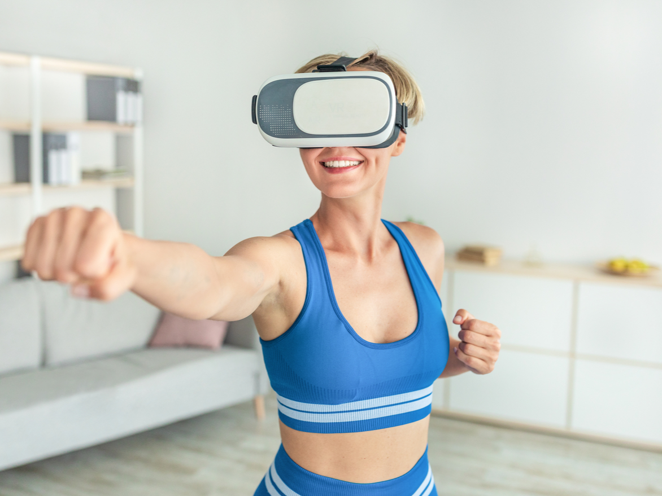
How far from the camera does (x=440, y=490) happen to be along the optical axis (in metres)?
2.66

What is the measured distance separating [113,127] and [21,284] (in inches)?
49.6

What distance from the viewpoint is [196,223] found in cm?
415

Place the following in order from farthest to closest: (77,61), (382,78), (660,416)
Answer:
1. (77,61)
2. (660,416)
3. (382,78)

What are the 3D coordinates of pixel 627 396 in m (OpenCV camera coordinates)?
(1.59, 0.79, 3.06)

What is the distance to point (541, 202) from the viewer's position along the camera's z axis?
11.5ft

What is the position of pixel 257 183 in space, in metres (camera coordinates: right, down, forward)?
(-0.51, -0.45, 3.96)

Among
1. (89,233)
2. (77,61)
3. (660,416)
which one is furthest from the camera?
(77,61)

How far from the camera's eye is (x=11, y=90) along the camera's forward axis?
341 cm

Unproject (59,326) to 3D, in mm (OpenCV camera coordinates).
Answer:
(-1487, 429, 3120)

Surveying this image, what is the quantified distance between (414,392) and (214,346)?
2.45m

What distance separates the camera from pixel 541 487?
270 centimetres

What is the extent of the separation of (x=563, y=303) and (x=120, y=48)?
11.0 feet

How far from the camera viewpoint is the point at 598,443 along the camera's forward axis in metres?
3.15

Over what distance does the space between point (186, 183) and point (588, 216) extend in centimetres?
270

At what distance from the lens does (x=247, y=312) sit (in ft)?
2.54

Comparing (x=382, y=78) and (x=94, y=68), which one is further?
(x=94, y=68)

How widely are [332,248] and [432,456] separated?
233cm

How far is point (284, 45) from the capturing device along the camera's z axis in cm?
385

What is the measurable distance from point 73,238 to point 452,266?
9.88ft

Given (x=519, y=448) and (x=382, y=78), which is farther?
(x=519, y=448)

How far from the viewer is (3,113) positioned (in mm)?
3397
